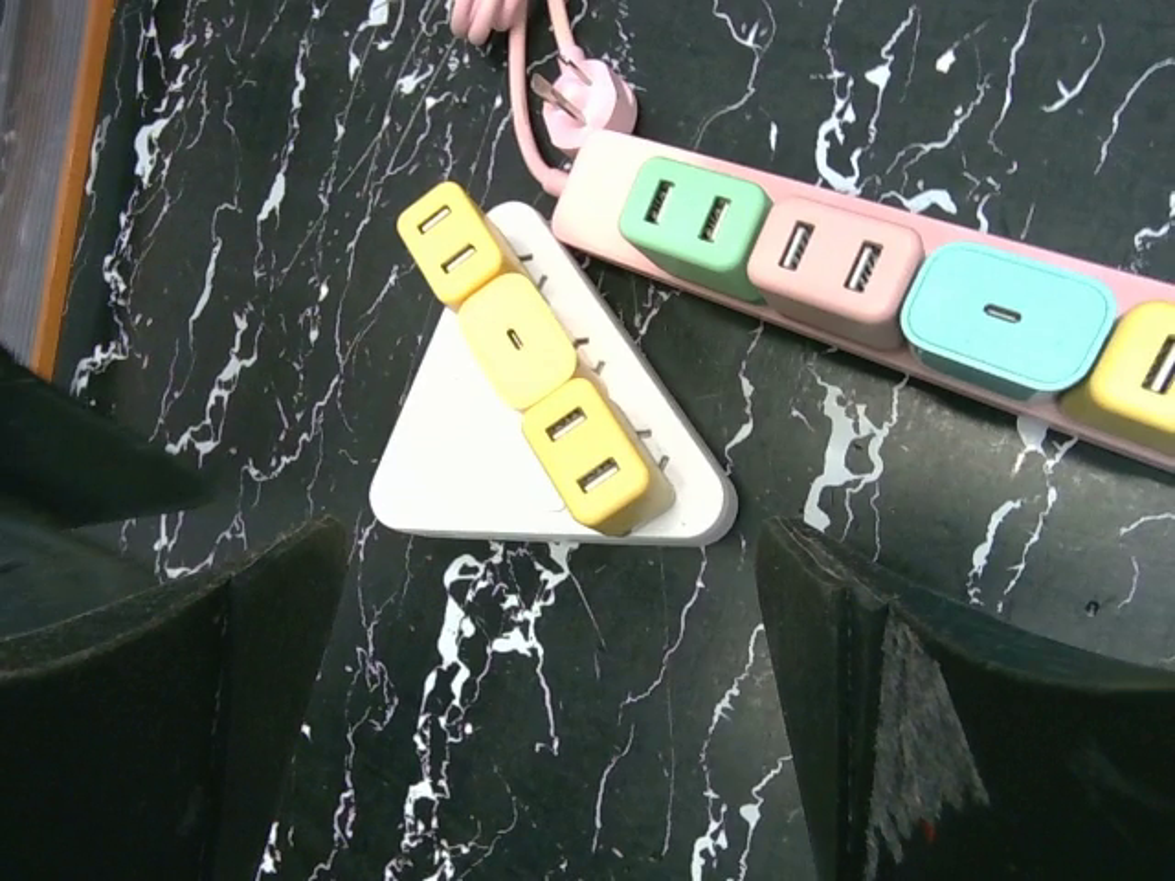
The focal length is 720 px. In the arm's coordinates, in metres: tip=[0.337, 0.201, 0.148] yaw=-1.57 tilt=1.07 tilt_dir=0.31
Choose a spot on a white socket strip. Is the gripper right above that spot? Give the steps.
White socket strip: pixel (459, 476)
Where the gripper would land: (699, 527)
Error right in the picture ≈ -0.087 m
Error up in the picture ≈ 0.019 m
Picture right, in the arm's axes = (cos(yaw), sin(yaw)) = (cos(-1.57), sin(-1.57)) = (0.001, -1.000)
Picture up, in the arm's axes = (-sin(yaw), cos(yaw)) = (1.000, 0.001)
Move = error right * picture right + error up * picture up = -0.087 * (0.001, -1.000) + 0.019 * (1.000, 0.001) = (0.019, 0.087) m
Target = tip + move = (0.337, 0.201) + (0.019, 0.087) = (0.356, 0.288) m
Length of the move = sqrt(0.019^2 + 0.087^2) = 0.089 m
Lined up (within 0.02 m)? 0.089 >= 0.02, so no
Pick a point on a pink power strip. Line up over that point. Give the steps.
Pink power strip: pixel (610, 160)
Where the gripper would land: (699, 527)
Error right in the picture ≈ -0.032 m
Error up in the picture ≈ 0.133 m
Picture right, in the arm's axes = (cos(yaw), sin(yaw)) = (cos(-1.57), sin(-1.57)) = (0.001, -1.000)
Picture up, in the arm's axes = (-sin(yaw), cos(yaw)) = (1.000, 0.001)
Move = error right * picture right + error up * picture up = -0.032 * (0.001, -1.000) + 0.133 * (1.000, 0.001) = (0.133, 0.032) m
Target = tip + move = (0.337, 0.201) + (0.133, 0.032) = (0.470, 0.233) m
Length of the move = sqrt(0.133^2 + 0.032^2) = 0.137 m
Lined up before the move (within 0.02 m)? 0.137 >= 0.02, so no
